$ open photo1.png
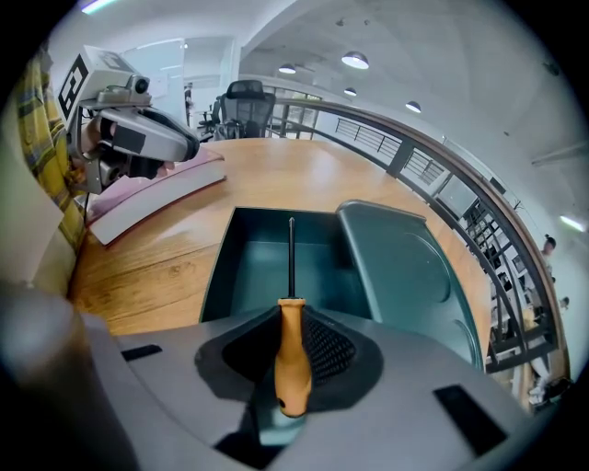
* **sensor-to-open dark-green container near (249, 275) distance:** 5.8 in
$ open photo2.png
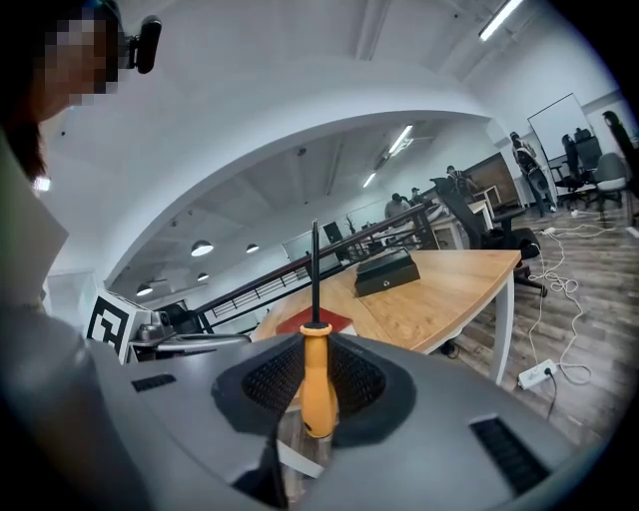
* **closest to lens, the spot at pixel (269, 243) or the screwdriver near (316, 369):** The screwdriver near (316, 369)
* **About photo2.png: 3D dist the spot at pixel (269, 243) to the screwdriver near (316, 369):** 225.5 in
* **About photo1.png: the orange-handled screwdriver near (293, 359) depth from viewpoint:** 3.8 in
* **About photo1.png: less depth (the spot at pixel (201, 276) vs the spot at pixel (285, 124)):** The spot at pixel (201, 276)
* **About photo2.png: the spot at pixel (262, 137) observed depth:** 46.5 in
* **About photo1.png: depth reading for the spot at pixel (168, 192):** 7.2 in
